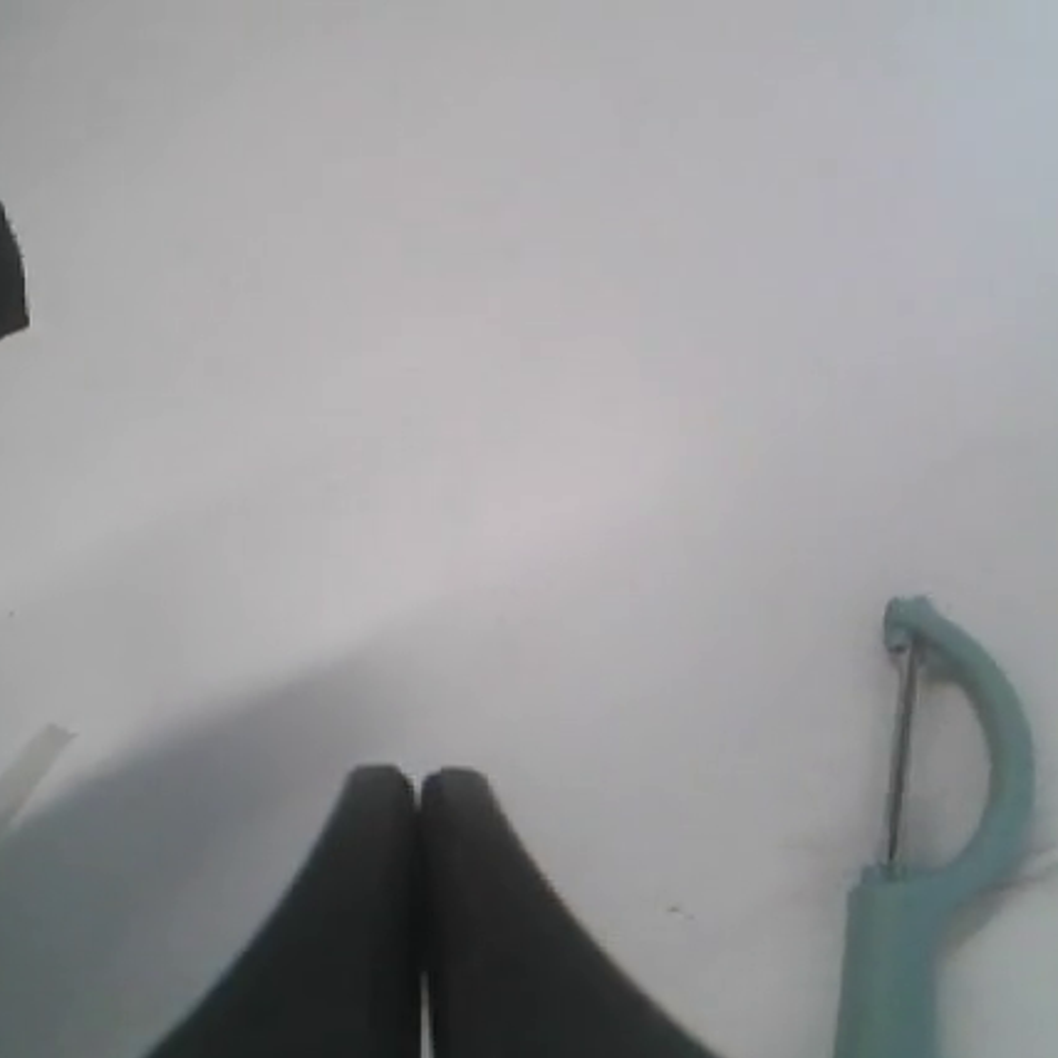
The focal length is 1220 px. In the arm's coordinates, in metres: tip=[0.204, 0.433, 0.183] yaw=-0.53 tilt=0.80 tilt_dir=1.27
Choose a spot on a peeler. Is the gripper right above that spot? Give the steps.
Peeler: at (922, 945)
Where the gripper would land: (562, 1008)
Offset right in the picture ≈ 0.077 m
Offset up in the picture ≈ 0.013 m
Picture right, in the arm's axes = (cos(yaw), sin(yaw)) = (cos(-0.53), sin(-0.53)) = (0.863, -0.506)
Picture up, in the arm's axes = (-sin(yaw), cos(yaw)) = (0.506, 0.863)
Move = offset right × picture right + offset up × picture up = 0.077 × (0.863, -0.506) + 0.013 × (0.506, 0.863) = (0.073, -0.028) m
Target = tip + move = (0.204, 0.433) + (0.073, -0.028) = (0.277, 0.405) m
Length of the move = √(0.073² + (-0.028)²) = 0.078 m
Lined up (within 0.02 m)? 0.078 ≥ 0.02, so no
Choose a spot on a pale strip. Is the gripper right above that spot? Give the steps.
Pale strip: at (18, 771)
Where the gripper would land: (562, 1008)
Offset right in the picture ≈ -0.144 m
Offset up in the picture ≈ 0.060 m
Picture right, in the arm's axes = (cos(yaw), sin(yaw)) = (cos(-0.53), sin(-0.53)) = (0.863, -0.506)
Picture up, in the arm's axes = (-sin(yaw), cos(yaw)) = (0.506, 0.863)
Move = offset right × picture right + offset up × picture up = -0.144 × (0.863, -0.506) + 0.060 × (0.506, 0.863) = (-0.094, 0.125) m
Target = tip + move = (0.204, 0.433) + (-0.094, 0.125) = (0.110, 0.558) m
Length of the move = √((-0.094)² + 0.125²) = 0.156 m
Lined up (within 0.02 m)? 0.156 ≥ 0.02, so no
